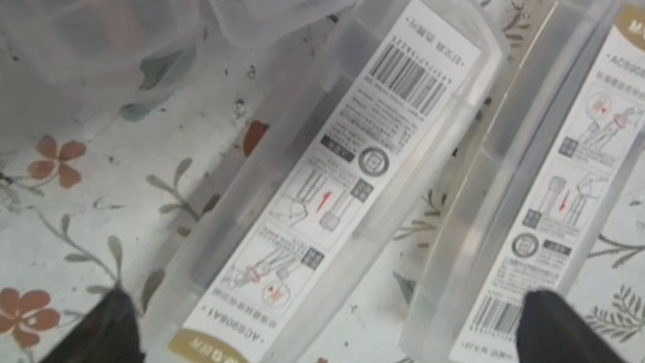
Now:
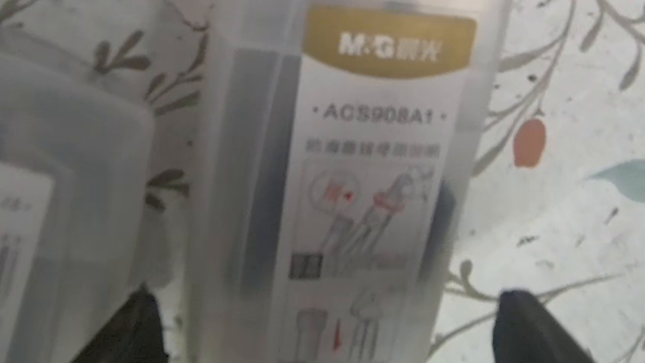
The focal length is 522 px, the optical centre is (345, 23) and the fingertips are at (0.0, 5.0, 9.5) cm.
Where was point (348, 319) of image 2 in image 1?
[574, 191]
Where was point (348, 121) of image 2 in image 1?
[619, 68]
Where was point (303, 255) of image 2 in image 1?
[570, 139]
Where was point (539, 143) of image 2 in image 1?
out of view
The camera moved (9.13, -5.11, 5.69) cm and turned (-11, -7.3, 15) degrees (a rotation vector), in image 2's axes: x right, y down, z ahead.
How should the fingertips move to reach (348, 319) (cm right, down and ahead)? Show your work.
In image 1: (574, 191)
Lens distortion: small
Without the rotation = (574, 191) rotated by (11, 7.3, -15) degrees = (674, 19)
Shift in x = 674 - 348 = 326 px
Pixels from centre = 674 - 345 = 329 px
Depth = (focal length * move right - pixels from centre * move ahead) / shift = (522 * 9.13 - 329 * 5.69) / 326 = (4765.86 - 1872.01) / 326 = 2893.85 / 326 = 8.9 cm
Right of the camera ≈ 0.1 cm
Down from the camera ≈ 4.7 cm
Offset = (right, down, depth) - fingertips = (0.1, 4.7, 8.9) - (0.0, 5.0, 9.5) = (0.1, -0.3, -0.6) cm
Between the fingers? yes
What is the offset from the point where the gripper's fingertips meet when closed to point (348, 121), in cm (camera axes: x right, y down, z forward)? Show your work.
In image 1: (619, 68)
Lens distortion: small
Without the rotation = (619, 68) rotated by (11, 7.3, -15) degrees = (704, -121)
Shift in x = 704 - 348 = 356 px
Pixels from centre = 704 - 345 = 359 px
Depth = (focal length * move right - pixels from centre * move ahead) / shift = (522 * 9.13 - 359 * 5.69) / 356 = (4765.86 - 2042.71) / 356 = 2723.15 / 356 = 7.6 cm
Right of the camera = (x - centre x) * depth / focal length = (348 - 345) * 7.6 / 522 = 0.0 cm
Down from the camera = (y - centre y) * depth / focal length = (121 - 23) * 7.6 / 522 = 1.4 cm
Offset = (right, down, depth) - fingertips = (0.0, 1.4, 7.6) - (0.0, 5.0, 9.5) = (0.0, -3.6, -1.9) cm
Between the fingers? no
